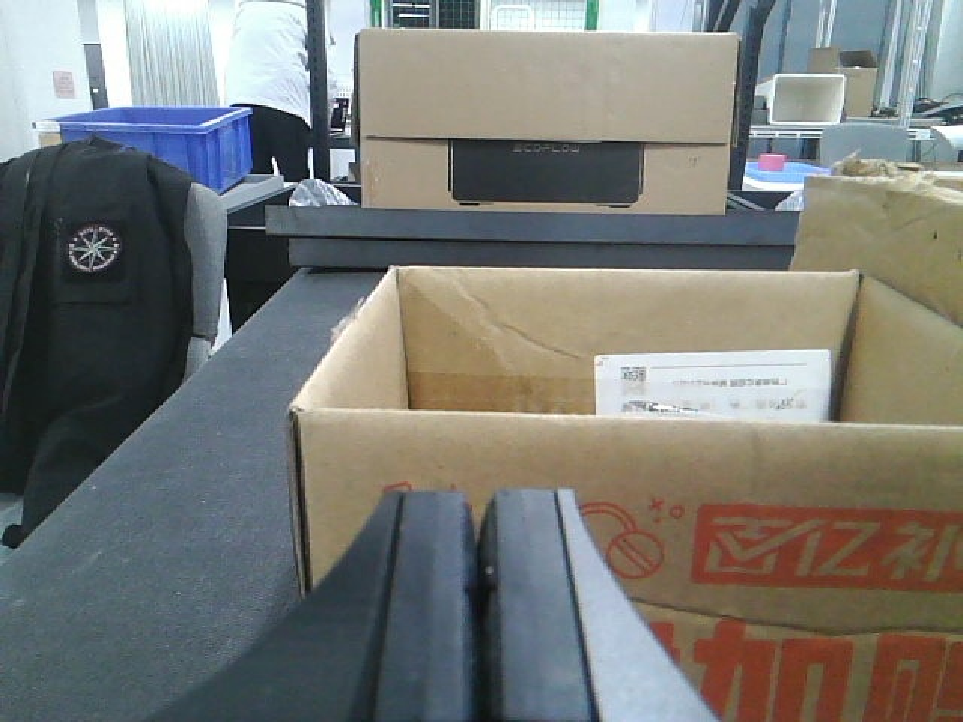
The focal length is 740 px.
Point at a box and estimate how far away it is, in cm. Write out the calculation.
Pixel: (522, 121)
Edges: (358, 119), (730, 124)
Size in pixels = sqrt((730 - 358)^2 + (124 - 119)^2) = 372 px
Real size ≈ 46.2 cm
Depth = focal length * real size / size in pixels = 740 * 46.2 / 372 = 91.9 cm
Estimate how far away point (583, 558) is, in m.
0.09
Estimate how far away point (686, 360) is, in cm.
32.9
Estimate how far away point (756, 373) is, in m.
0.33
